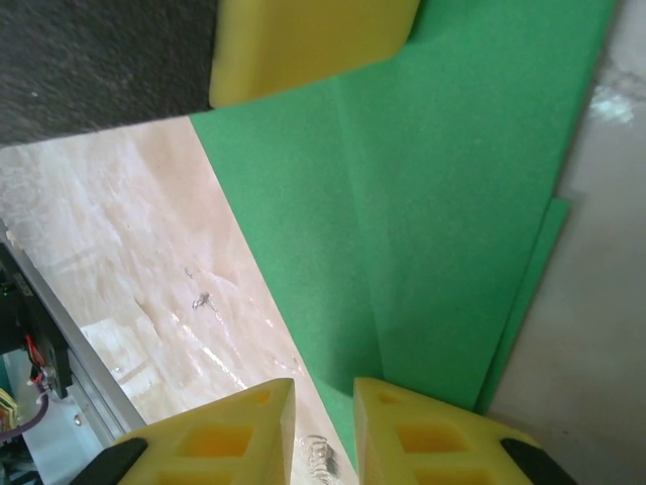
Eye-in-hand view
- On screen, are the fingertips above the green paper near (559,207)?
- no
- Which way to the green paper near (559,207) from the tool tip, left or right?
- right
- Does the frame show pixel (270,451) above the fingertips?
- no
